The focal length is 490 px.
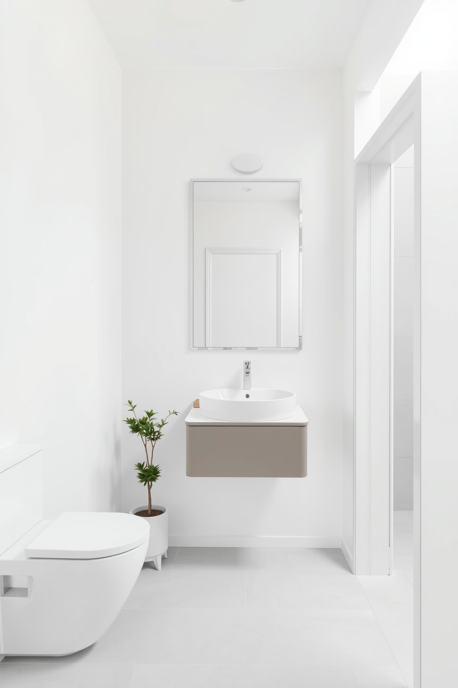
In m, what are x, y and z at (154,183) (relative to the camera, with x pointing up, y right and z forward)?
(0.90, -0.42, 2.79)

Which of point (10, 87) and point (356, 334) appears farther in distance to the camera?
point (356, 334)

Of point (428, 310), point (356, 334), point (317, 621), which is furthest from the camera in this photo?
point (356, 334)

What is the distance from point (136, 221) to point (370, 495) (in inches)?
75.9

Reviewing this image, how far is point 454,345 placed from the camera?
4.93 ft

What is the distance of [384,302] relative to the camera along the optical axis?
2.44m

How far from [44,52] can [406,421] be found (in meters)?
2.87

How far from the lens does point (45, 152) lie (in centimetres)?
183

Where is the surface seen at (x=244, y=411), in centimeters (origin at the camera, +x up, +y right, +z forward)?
(-32, 7, 233)

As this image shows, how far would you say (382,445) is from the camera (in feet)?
7.99

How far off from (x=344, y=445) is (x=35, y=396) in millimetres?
1685

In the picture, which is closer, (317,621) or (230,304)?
(317,621)

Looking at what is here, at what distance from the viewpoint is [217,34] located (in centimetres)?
241

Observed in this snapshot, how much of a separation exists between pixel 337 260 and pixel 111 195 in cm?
129

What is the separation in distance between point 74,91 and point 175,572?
229 cm

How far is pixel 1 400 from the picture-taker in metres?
1.59

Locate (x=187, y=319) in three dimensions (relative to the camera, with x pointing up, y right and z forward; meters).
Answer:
(0.14, -0.24, 2.81)

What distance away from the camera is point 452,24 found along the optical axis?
2.12m

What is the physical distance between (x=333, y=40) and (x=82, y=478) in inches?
96.4

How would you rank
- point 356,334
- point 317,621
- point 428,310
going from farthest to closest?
point 356,334 > point 317,621 > point 428,310

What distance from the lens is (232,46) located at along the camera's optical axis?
252 centimetres

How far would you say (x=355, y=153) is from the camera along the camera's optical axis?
252 centimetres

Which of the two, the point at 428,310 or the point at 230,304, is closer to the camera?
the point at 428,310
